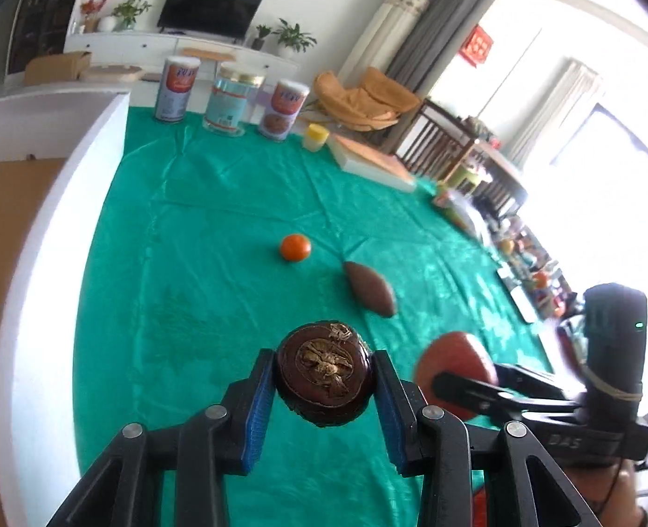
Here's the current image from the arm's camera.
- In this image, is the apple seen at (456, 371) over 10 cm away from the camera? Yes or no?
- yes
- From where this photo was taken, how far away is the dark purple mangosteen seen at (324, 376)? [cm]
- about 10.0 cm
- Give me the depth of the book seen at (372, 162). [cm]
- about 62.3 cm
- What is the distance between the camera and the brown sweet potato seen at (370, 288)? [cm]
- about 32.7 cm
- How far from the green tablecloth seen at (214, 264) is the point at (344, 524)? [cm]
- about 27.6 cm
